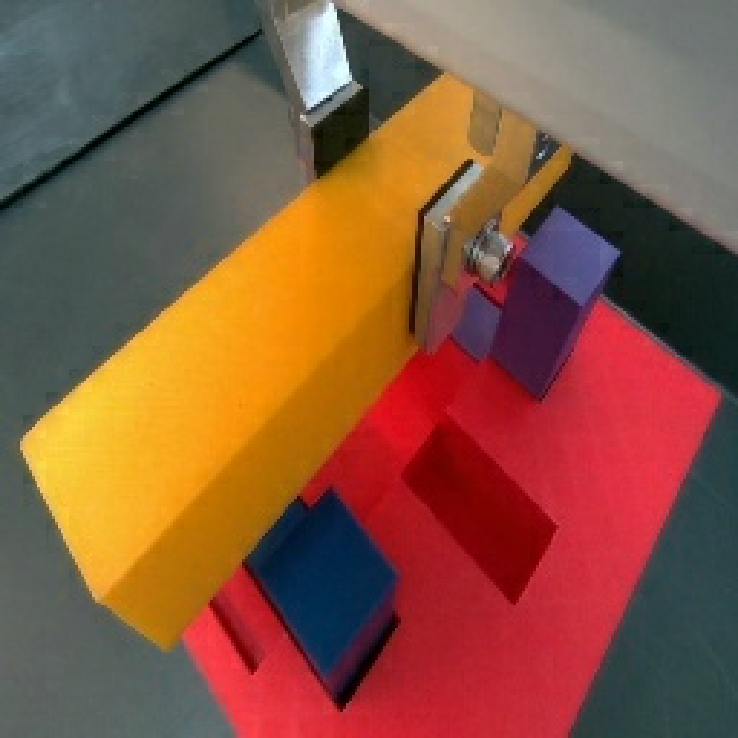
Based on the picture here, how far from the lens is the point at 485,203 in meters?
0.107

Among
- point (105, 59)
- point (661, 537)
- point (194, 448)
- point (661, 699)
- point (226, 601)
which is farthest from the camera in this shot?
point (105, 59)

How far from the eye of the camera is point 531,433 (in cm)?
21.0

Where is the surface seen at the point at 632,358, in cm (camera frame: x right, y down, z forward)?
(13.8, -0.4, 22.6)

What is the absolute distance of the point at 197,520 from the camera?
94mm

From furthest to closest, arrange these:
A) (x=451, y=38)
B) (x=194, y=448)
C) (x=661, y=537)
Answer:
(x=661, y=537) > (x=194, y=448) > (x=451, y=38)

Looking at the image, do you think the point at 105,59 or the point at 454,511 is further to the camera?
the point at 105,59

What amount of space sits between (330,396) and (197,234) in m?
0.269

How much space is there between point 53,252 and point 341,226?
12.37 inches

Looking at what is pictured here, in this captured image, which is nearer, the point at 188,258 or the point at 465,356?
the point at 465,356

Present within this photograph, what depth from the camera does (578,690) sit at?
0.166 metres

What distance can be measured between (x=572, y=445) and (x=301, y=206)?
6.04 inches

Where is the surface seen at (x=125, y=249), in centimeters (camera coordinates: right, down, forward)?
(-17.7, -6.8, 33.7)

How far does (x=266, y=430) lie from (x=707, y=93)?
0.276 feet

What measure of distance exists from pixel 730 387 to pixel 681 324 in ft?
0.133

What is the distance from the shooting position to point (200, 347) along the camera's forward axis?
106 millimetres

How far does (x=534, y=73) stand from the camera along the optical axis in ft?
0.203

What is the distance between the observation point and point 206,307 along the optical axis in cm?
11.1

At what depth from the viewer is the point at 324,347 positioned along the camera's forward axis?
0.106m

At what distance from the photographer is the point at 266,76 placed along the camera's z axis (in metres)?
0.425

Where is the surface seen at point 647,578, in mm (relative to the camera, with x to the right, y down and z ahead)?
(151, 83, 235)

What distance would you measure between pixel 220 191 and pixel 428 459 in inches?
9.39

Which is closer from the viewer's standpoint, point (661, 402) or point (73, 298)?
point (661, 402)
